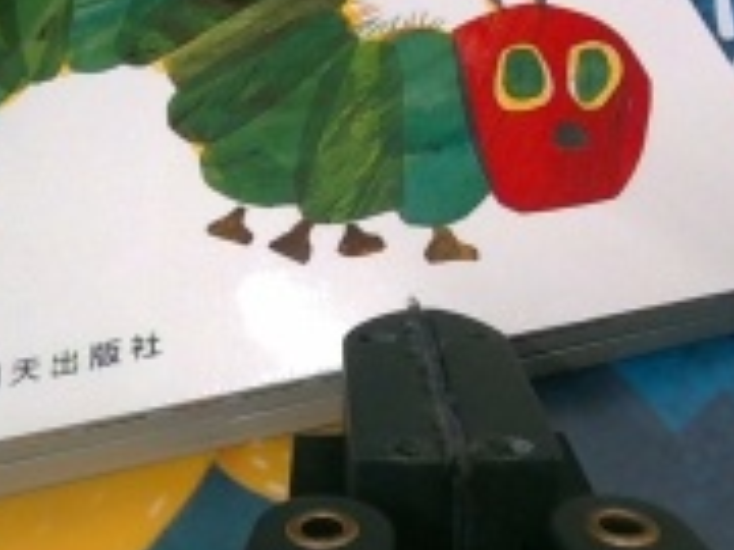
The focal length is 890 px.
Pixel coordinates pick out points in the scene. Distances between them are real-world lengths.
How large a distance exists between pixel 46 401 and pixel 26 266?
0.023 m

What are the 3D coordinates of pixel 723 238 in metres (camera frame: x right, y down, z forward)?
(0.038, -0.004, 0.096)

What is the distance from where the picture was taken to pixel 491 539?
0.070 m

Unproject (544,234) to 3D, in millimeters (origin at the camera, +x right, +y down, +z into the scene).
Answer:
(20, -4, 100)

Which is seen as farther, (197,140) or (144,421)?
(197,140)

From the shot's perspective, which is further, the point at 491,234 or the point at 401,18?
the point at 401,18

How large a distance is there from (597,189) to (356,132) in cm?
3.3

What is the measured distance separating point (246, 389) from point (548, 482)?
36mm

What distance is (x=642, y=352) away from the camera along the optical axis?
0.105m

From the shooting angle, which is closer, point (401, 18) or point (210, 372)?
point (210, 372)

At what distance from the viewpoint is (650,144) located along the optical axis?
0.346 ft

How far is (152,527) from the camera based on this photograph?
0.365 ft

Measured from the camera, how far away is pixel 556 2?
0.132 metres

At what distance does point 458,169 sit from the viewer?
4.27 inches

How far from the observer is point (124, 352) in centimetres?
9.8

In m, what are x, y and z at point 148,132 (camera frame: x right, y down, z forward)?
(-0.031, -0.020, 0.128)

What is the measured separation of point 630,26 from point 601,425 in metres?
0.055

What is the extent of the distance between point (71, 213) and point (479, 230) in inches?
2.14

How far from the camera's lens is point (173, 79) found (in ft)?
0.452

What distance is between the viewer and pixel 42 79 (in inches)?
5.74
